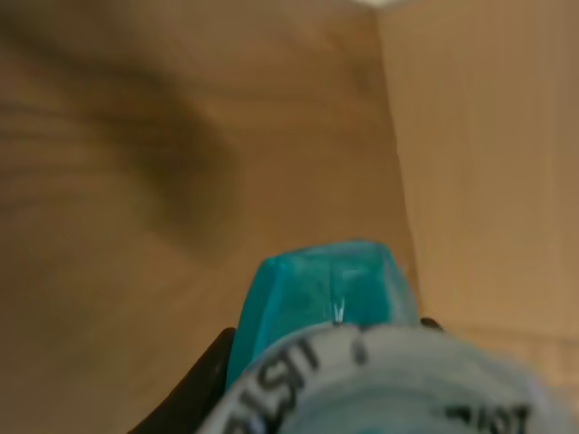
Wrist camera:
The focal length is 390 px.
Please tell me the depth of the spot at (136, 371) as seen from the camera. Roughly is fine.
About 0.23 m
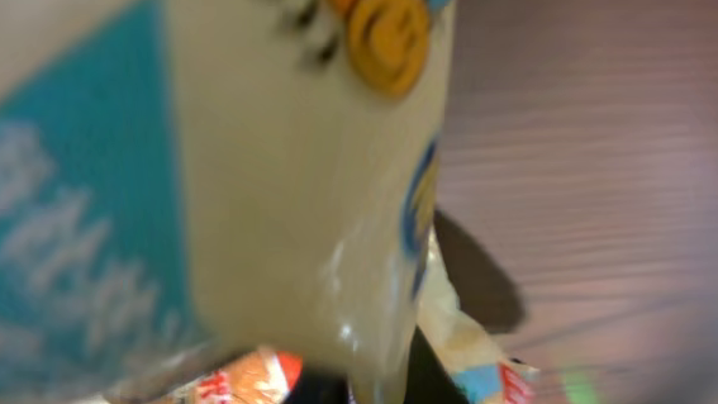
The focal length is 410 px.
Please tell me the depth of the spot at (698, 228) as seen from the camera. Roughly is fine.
About 0.15 m
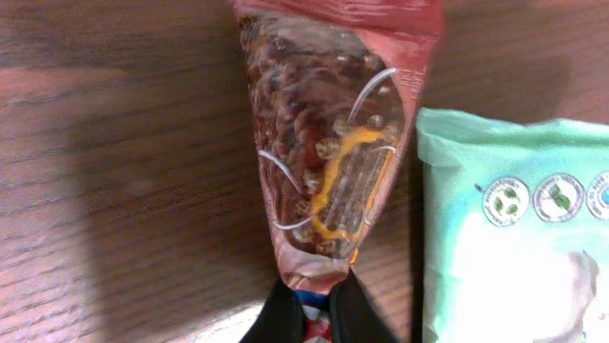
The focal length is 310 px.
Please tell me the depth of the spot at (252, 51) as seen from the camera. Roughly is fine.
About 0.07 m
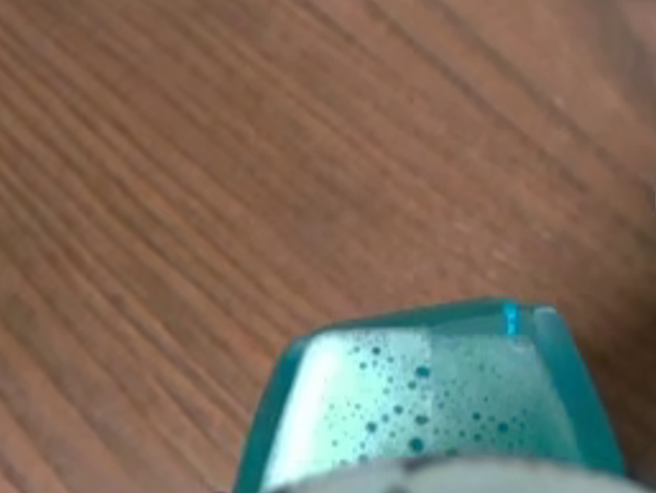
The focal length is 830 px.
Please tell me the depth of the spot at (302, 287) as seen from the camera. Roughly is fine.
About 0.21 m
